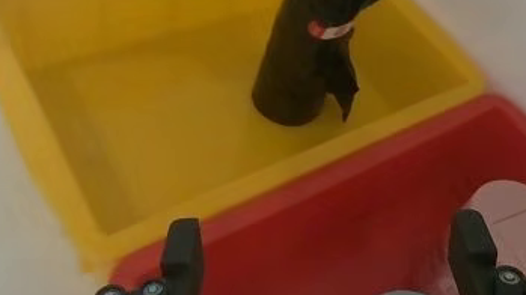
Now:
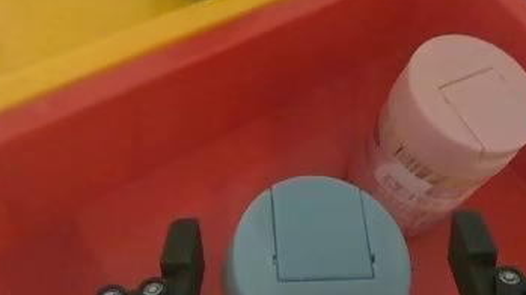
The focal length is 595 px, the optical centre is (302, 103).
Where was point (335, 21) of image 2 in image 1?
[408, 161]
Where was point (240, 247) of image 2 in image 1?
out of view
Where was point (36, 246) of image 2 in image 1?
out of view
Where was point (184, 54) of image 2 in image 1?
[302, 190]
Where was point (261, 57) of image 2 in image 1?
[353, 189]
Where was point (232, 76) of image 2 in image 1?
[331, 203]
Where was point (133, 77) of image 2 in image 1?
[267, 207]
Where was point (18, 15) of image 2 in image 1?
[153, 139]
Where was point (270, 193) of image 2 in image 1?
out of view
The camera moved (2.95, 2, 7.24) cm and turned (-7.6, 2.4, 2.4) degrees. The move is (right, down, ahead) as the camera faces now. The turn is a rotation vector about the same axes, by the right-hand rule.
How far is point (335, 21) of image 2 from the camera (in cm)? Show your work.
In image 1: (408, 161)
Lens distortion: small
Without the rotation = (408, 161) rotated by (7.6, -2.4, -2.4) degrees = (383, 78)
Disparity in y = 78 - 21 = 57 px
Pixels from centre = 78 - 103 = -25 px
Depth = (focal length * move down - pixels from centre * move ahead) / disparity = (595 * 2 - (-25) * 7.24) / 57 = (1190 - (-181)) / 57 = 1371 / 57 = 24.1 cm
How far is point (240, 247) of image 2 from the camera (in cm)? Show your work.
In image 1: out of view, so can't triangulate
Depth by eye ≈ 15.2 cm
